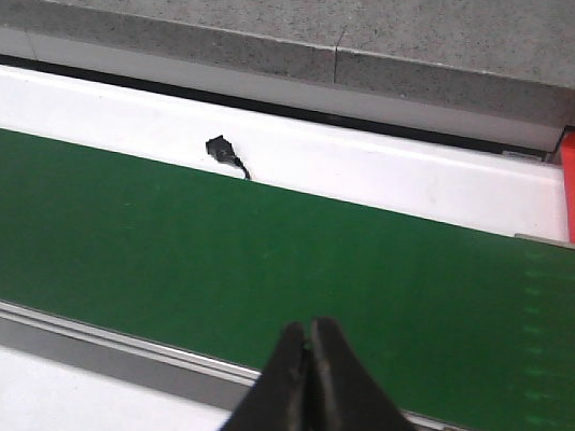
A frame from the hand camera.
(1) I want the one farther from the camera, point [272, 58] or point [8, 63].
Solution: Point [8, 63]
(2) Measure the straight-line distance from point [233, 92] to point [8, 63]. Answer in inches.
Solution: 11.3in
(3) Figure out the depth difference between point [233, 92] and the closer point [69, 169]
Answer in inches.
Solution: 6.4in
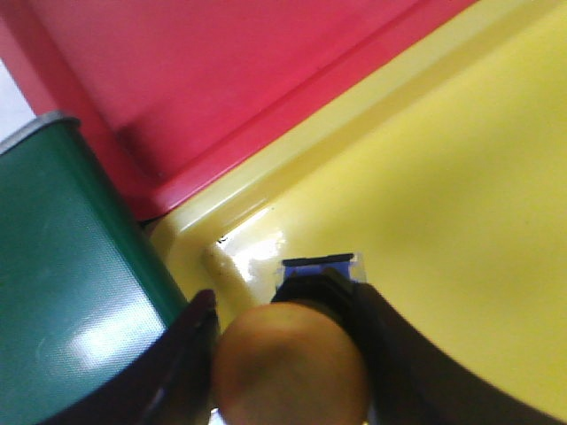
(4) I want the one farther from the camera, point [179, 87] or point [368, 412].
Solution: Point [179, 87]
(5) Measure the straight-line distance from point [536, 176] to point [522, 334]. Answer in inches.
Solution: 3.5in
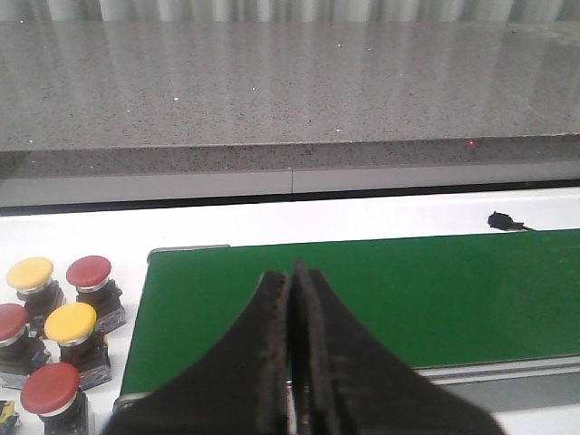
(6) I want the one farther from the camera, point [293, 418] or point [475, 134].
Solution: Point [475, 134]
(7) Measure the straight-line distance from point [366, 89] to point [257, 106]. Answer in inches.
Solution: 7.3in
